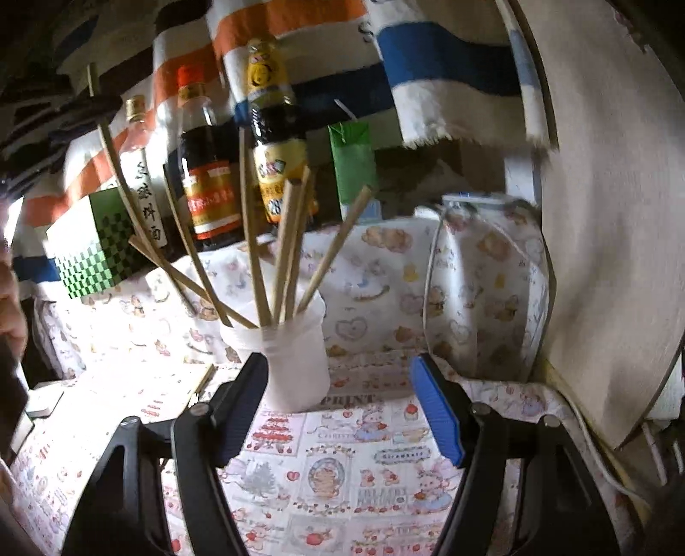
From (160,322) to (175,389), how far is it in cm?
9.6

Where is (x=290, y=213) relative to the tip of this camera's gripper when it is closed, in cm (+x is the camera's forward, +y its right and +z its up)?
(-1.2, -2.4, 7.1)

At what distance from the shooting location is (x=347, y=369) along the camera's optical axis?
0.285m

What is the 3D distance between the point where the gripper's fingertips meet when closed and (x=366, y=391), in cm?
13.9

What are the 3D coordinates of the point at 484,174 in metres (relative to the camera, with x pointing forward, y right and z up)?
(0.311, 0.207, 0.164)

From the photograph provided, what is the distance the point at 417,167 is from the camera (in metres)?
0.314

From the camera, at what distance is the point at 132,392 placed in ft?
0.877

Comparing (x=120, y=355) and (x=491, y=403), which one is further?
(x=120, y=355)

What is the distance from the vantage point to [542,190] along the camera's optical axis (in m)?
0.206

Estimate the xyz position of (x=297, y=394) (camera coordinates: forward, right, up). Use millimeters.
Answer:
(227, -40, -99)

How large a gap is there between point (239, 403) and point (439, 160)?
1.191ft

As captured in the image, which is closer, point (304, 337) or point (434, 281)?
point (304, 337)

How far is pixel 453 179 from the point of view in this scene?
316 mm

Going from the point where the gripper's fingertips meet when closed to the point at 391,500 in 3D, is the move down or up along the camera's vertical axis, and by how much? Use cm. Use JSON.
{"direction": "down", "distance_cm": 11.3}

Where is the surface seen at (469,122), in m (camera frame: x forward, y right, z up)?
(0.165, 0.106, 0.138)

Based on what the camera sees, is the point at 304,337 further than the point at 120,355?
No

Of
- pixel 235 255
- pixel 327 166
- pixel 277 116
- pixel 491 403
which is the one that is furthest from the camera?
pixel 327 166

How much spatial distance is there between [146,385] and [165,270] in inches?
8.68

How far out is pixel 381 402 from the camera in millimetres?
231

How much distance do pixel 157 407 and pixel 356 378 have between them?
0.253 meters

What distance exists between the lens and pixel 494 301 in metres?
0.272

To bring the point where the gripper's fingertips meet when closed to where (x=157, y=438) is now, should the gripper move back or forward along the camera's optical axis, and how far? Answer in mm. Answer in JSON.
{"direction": "back", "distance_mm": 69}

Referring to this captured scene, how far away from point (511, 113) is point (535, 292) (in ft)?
0.664

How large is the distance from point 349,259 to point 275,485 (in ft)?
0.708

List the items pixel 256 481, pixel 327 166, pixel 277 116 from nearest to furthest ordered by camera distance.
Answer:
1. pixel 256 481
2. pixel 277 116
3. pixel 327 166

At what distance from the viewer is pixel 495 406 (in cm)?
19.4

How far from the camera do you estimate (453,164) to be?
31.7 cm
